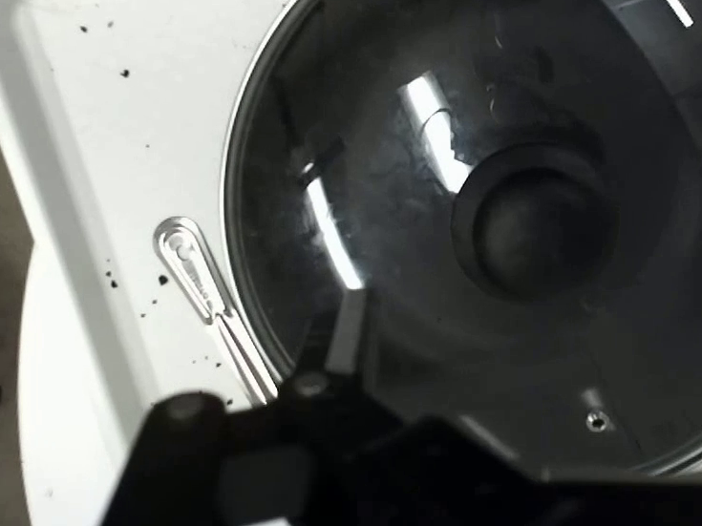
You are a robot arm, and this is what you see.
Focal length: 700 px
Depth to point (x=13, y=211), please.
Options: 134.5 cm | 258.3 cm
134.5 cm

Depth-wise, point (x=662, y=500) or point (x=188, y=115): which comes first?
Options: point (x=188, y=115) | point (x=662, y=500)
point (x=662, y=500)

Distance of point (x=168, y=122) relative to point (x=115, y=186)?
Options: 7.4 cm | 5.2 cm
5.2 cm

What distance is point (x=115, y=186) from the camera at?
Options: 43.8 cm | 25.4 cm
43.8 cm

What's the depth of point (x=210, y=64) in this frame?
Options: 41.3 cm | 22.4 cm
41.3 cm

